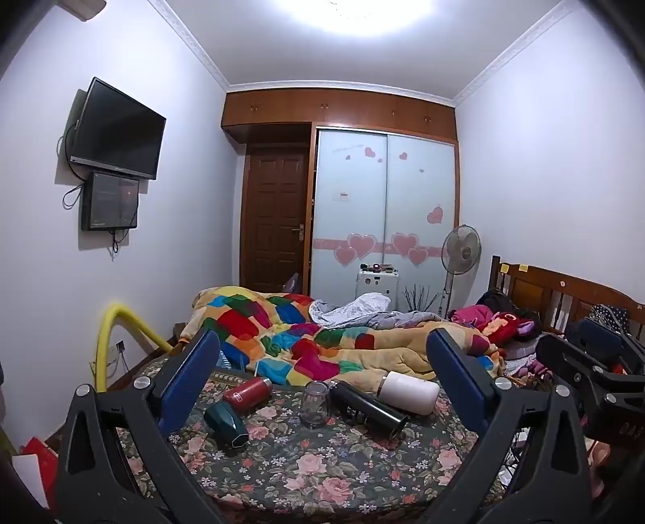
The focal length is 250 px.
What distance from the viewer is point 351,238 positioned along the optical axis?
7.849 ft

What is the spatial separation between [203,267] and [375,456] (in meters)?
2.324

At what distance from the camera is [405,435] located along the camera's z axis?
0.413 metres

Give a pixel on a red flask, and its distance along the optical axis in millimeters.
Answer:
(247, 394), 483 millimeters

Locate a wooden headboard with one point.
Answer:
[564, 294]

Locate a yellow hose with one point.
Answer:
(103, 342)

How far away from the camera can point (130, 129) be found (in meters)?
0.925

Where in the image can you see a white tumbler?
(409, 392)

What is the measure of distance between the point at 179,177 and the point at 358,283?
5.752 feet

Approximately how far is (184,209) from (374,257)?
5.927 ft

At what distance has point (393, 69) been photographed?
5.770 feet

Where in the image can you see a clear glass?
(314, 403)

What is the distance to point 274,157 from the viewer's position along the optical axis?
2.878 m

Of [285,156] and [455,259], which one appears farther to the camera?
[285,156]

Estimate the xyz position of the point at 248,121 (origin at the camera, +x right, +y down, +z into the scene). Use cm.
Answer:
(-79.0, -145.4, 224.1)

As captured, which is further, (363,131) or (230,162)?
(230,162)

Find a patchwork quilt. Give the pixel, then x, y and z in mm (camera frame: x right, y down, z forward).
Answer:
[298, 335], at (-108, 330, 1052)

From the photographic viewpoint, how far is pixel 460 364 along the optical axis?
0.082 m

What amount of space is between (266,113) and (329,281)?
1.877 meters

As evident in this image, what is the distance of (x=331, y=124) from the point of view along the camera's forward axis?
2.220m

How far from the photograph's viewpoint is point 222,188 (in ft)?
8.481

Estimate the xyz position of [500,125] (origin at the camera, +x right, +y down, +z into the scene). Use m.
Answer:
(1.432, -1.091, 1.400)

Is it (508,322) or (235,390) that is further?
(508,322)
